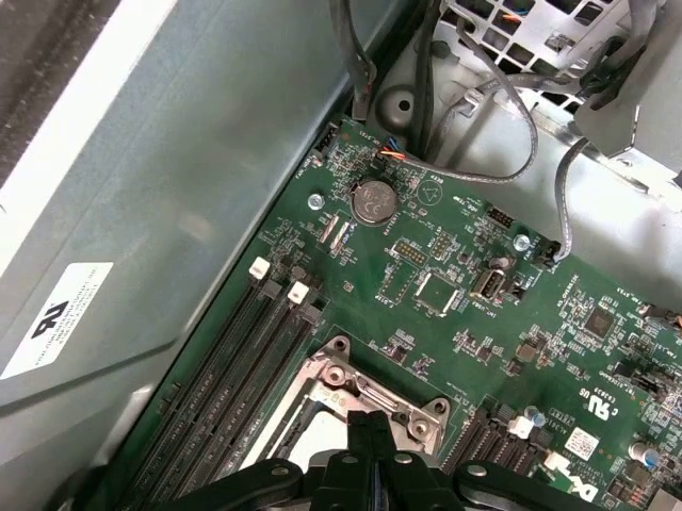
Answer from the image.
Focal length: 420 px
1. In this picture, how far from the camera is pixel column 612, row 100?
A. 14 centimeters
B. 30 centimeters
A
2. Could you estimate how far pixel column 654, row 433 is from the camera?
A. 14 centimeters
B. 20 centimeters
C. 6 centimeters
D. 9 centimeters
B
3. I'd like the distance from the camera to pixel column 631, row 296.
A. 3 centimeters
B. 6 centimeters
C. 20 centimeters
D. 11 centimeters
C
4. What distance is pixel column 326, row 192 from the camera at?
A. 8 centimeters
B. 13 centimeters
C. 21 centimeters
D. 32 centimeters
C
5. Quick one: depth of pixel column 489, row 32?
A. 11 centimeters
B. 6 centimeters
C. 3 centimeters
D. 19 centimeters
D
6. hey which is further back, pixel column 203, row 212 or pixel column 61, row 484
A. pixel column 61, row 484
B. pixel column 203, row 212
A
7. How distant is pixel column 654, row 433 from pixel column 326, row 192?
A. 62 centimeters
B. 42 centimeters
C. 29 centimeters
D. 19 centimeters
D
